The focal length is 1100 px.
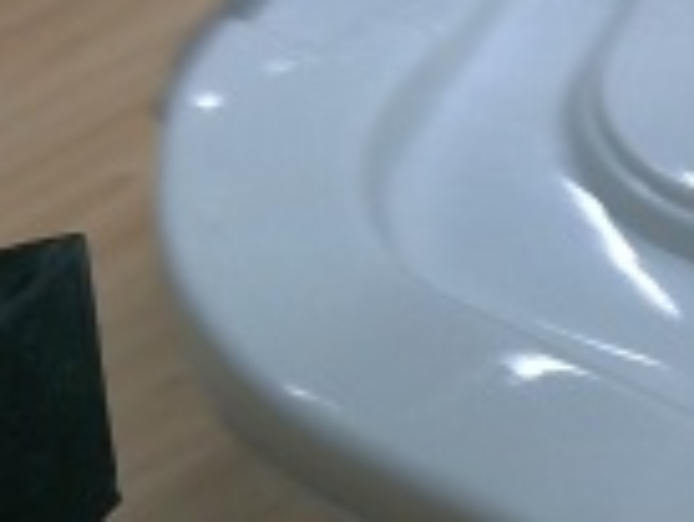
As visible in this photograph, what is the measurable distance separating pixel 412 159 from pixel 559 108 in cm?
1.7

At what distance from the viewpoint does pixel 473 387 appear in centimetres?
9.7

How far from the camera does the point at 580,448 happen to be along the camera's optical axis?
93 mm

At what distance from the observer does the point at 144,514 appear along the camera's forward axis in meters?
0.235

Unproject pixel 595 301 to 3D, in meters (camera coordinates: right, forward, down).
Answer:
(0.024, 0.106, 0.004)

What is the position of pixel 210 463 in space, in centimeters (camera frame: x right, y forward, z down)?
(-2.7, 24.0, 4.2)

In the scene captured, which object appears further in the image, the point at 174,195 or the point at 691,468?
the point at 174,195

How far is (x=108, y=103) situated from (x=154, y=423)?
3.84 inches

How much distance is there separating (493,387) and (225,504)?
0.147m

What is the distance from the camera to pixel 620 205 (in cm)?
11.1

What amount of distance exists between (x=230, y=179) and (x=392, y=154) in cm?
1.7

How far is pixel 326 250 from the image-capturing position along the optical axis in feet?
0.349

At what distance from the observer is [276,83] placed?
0.389 ft

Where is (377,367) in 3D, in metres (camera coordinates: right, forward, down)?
(0.003, 0.099, 0.009)

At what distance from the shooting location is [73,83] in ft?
1.017

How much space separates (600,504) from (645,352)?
0.061 feet

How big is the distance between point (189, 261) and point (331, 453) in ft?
0.077

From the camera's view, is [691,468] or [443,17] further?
[443,17]

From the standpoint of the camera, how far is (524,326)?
0.337 feet

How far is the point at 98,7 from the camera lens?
1.073ft
